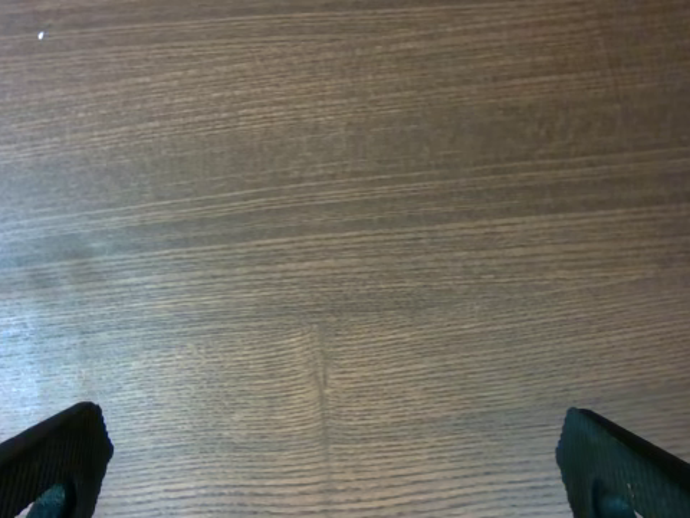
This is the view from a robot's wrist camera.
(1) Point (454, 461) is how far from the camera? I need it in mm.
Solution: Maybe 215 mm.
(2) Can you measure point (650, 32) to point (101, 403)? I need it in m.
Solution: About 0.343 m apart.
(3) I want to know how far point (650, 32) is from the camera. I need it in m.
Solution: Roughly 0.254 m from the viewpoint.
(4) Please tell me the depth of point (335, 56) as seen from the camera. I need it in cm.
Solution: Around 25.1 cm.
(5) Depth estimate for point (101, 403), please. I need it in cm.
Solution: It's 22.0 cm away.
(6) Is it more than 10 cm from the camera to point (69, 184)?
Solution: Yes.
